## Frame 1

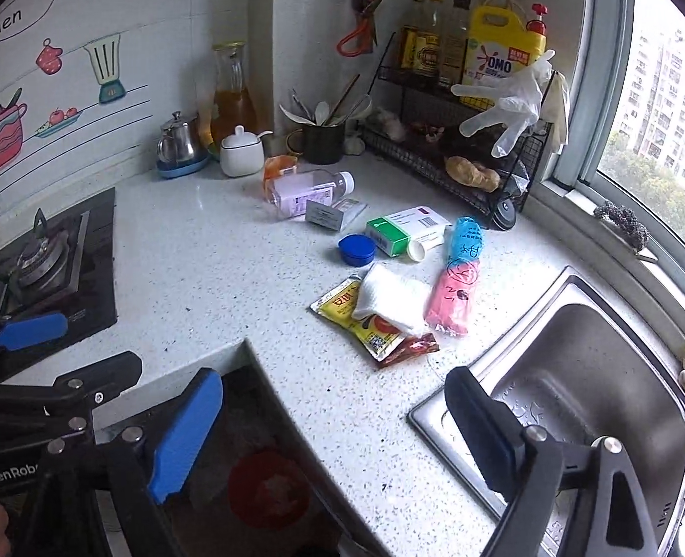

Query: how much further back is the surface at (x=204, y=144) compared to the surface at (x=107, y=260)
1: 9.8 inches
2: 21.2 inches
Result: 1
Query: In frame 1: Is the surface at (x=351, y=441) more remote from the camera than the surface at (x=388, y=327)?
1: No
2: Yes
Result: 1
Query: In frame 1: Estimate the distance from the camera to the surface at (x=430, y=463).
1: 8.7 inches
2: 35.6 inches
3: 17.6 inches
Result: 1
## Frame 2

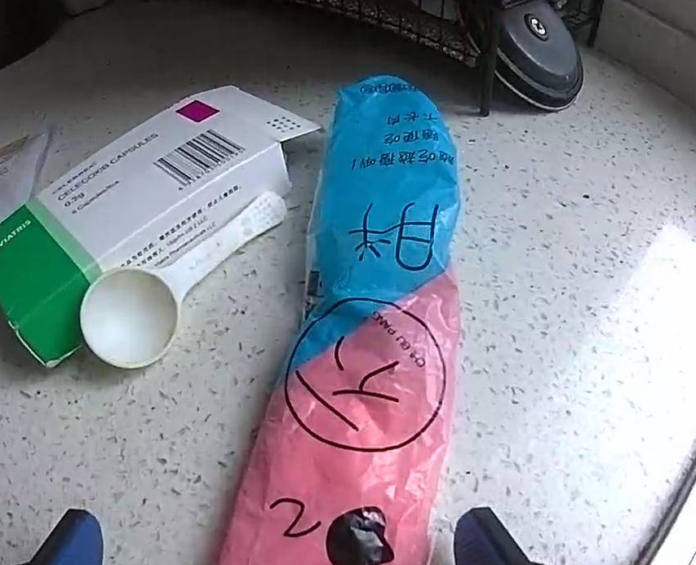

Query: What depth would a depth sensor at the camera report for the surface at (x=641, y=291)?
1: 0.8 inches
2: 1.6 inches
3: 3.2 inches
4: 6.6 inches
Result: 4
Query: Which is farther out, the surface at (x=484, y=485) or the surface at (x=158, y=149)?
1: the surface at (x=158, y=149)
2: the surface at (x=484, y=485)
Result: 1
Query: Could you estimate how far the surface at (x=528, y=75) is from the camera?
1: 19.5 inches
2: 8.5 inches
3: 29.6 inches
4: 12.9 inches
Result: 2
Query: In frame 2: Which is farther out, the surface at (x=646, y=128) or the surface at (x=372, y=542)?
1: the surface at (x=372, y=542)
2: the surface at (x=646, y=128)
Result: 2
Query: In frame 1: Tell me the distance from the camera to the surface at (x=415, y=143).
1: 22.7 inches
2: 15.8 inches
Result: 1
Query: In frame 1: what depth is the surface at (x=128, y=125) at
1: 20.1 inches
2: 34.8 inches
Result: 1
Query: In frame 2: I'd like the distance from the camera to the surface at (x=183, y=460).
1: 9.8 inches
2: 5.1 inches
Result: 2
